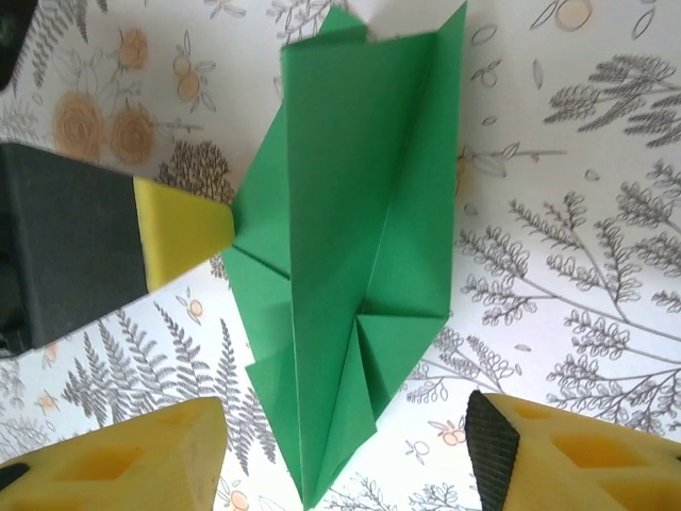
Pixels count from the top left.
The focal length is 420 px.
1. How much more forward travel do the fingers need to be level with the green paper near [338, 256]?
5.0 centimeters
